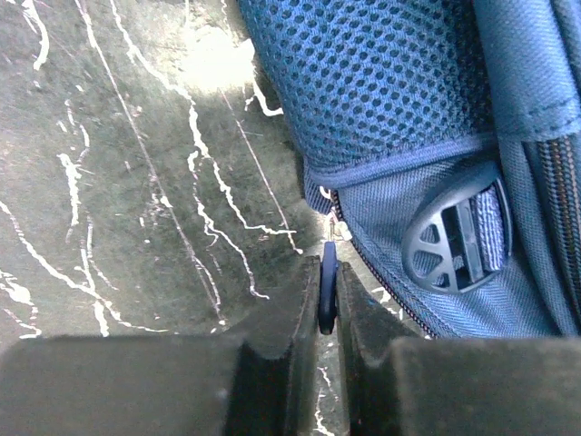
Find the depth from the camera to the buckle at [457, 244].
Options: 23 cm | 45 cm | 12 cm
12 cm
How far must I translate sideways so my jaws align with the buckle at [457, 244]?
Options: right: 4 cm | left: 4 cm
right: 4 cm
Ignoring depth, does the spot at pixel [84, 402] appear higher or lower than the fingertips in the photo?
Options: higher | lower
lower
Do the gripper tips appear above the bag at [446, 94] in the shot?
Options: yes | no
no
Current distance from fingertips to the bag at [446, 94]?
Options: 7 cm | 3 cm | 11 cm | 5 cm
7 cm
